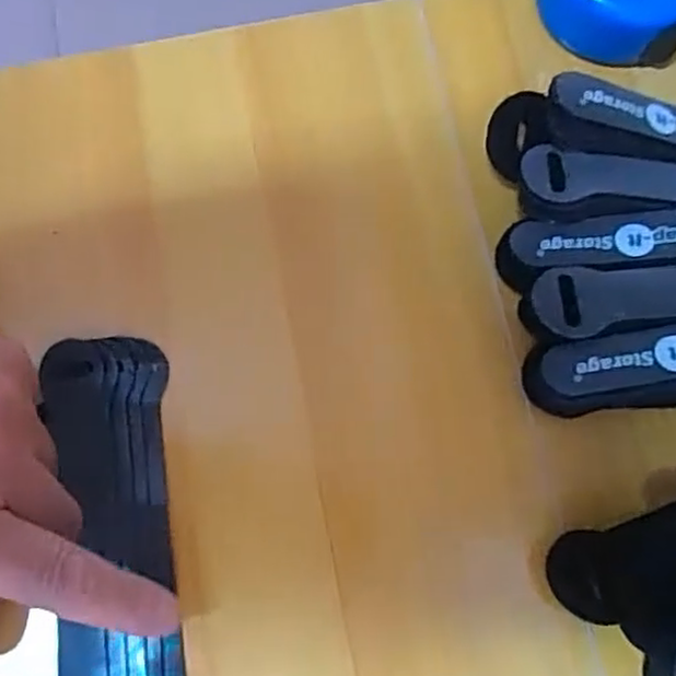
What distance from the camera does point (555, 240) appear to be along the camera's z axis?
272 mm

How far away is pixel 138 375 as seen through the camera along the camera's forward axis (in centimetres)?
28.1

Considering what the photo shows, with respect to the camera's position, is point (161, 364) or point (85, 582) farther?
point (161, 364)

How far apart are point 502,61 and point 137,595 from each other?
0.273 meters

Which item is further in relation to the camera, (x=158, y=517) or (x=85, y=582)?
(x=158, y=517)

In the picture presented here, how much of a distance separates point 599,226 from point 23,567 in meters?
0.224

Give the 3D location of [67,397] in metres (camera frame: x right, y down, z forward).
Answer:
(-0.104, 0.023, 0.278)

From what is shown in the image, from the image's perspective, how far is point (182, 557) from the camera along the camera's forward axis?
277 millimetres

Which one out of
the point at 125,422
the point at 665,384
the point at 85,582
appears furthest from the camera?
the point at 125,422

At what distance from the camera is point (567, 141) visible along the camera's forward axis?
27.7 centimetres

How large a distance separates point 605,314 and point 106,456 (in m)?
0.191

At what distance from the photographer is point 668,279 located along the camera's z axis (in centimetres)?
26.3

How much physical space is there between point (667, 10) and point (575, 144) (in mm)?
73

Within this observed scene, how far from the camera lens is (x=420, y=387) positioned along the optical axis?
302mm

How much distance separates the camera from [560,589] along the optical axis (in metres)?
0.260

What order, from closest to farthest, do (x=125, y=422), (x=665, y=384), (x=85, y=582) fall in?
(x=85, y=582)
(x=665, y=384)
(x=125, y=422)

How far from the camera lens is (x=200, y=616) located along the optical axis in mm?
269

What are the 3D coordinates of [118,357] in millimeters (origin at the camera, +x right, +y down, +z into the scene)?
(-85, 7, 282)

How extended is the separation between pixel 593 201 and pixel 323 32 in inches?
5.38

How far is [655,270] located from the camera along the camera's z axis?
264 millimetres

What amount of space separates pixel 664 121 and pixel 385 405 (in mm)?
150

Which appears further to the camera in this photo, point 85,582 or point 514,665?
point 514,665

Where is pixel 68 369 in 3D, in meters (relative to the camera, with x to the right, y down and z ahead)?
(-0.104, 0.012, 0.279)
